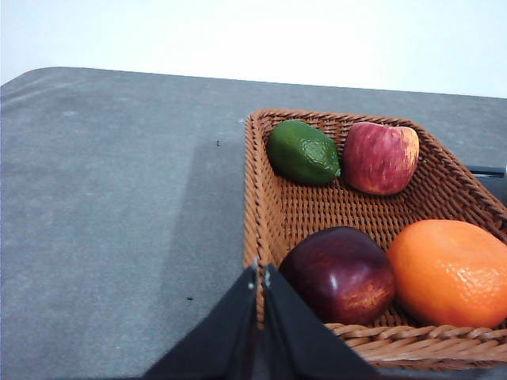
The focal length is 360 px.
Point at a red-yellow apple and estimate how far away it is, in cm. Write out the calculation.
Location: (381, 153)
Edges: (343, 154), (416, 164)
Span in pixels = √((416 − 343)² + (164 − 154)²) = 74 px
True span ≈ 6.7 cm
Distance = focal length × true span / span in pixels = 360 × 6.7 / 74 = 32.6 cm
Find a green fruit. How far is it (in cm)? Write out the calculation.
Location: (302, 153)
Edges: (269, 136), (339, 173)
Span in pixels = √((339 − 269)² + (173 − 136)²) = 79 px
True span ≈ 8.0 cm
Distance = focal length × true span / span in pixels = 360 × 8.0 / 79 = 36.5 cm
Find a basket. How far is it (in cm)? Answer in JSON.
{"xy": [283, 211], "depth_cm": 33.5}
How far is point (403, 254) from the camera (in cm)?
22.6
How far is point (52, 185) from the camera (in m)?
0.358
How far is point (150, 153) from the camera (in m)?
0.429
